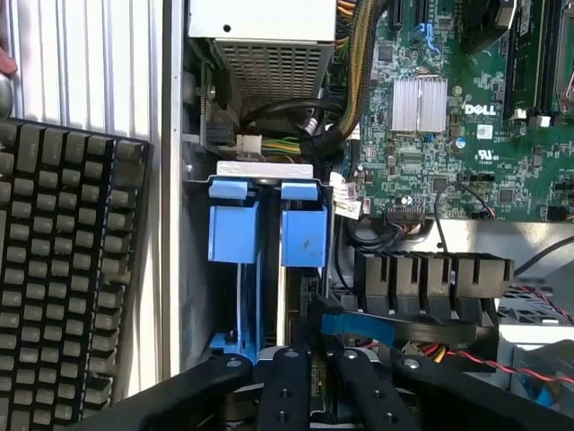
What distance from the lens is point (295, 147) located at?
0.751 feet

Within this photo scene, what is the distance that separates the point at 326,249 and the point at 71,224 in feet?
0.762

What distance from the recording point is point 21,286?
29.9 cm

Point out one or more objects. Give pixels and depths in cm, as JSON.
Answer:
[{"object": "power supply", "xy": [268, 40], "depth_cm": 15.0}, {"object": "disk", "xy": [303, 238], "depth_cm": 16.6}, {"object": "keyboard", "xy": [72, 269], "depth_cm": 29.8}]

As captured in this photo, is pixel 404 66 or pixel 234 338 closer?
pixel 234 338

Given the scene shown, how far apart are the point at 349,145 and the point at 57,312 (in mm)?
277

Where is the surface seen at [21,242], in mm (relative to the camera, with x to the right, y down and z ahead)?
(-225, 20, 297)

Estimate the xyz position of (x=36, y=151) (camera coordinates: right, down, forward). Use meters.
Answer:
(-0.206, -0.056, 0.287)

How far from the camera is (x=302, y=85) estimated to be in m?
0.209

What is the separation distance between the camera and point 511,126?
29.7cm

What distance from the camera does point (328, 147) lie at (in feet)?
0.765

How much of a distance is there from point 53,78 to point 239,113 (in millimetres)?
208

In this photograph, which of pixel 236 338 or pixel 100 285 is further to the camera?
pixel 100 285

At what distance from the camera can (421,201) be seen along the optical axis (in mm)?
303

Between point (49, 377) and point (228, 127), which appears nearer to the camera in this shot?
point (228, 127)

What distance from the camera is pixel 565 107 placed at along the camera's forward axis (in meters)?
0.294

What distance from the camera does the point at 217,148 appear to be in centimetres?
19.3

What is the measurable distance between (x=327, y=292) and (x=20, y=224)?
272 mm
